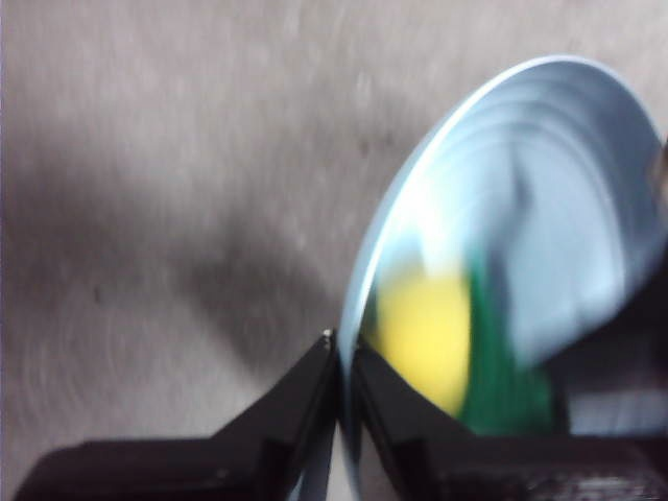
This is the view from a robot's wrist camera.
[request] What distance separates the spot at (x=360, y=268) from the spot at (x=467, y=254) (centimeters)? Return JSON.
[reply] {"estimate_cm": 6.8}
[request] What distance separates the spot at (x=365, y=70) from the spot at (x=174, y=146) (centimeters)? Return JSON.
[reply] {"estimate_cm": 14.3}
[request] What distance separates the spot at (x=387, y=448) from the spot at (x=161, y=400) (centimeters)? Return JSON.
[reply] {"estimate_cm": 18.3}
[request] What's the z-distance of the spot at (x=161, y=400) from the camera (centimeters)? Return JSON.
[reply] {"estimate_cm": 22.9}
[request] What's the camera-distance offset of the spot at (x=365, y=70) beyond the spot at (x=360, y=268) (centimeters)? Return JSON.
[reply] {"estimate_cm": 20.5}
